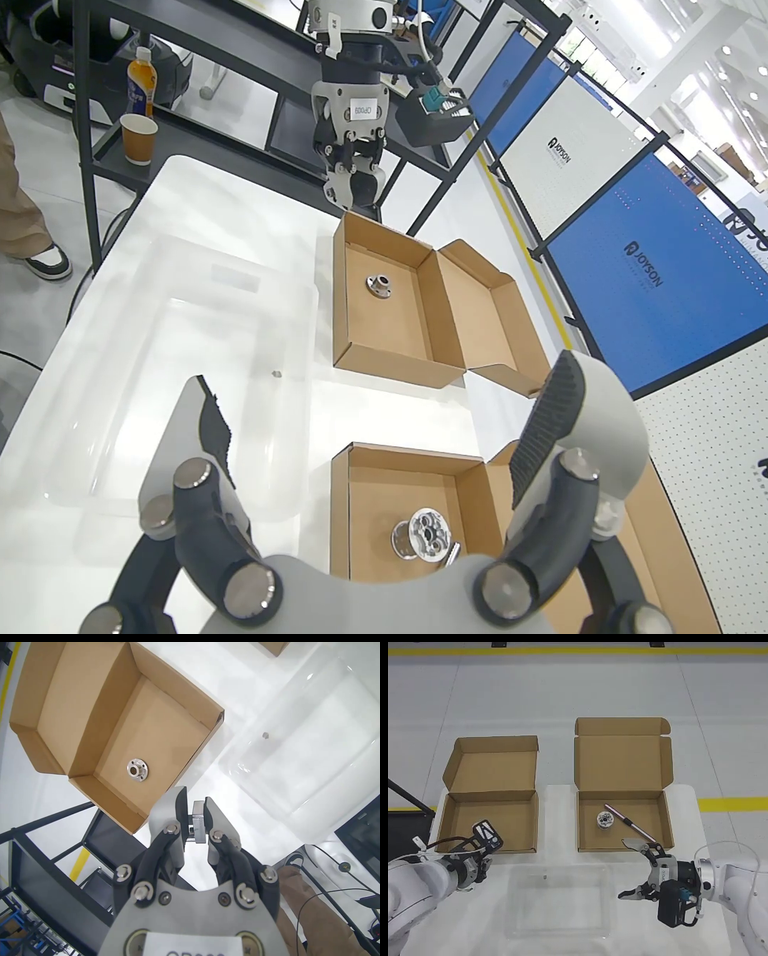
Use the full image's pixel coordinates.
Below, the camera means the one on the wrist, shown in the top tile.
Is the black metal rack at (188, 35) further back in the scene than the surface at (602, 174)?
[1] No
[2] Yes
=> [1]
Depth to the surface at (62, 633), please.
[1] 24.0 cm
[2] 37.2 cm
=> [1]
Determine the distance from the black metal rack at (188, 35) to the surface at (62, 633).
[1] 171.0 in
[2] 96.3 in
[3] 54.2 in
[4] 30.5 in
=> [4]
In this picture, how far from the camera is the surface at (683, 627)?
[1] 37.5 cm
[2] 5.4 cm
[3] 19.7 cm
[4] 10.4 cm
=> [1]
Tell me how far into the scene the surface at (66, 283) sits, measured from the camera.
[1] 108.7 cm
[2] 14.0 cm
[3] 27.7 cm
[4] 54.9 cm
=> [1]
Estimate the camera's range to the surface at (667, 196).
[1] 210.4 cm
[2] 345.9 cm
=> [1]
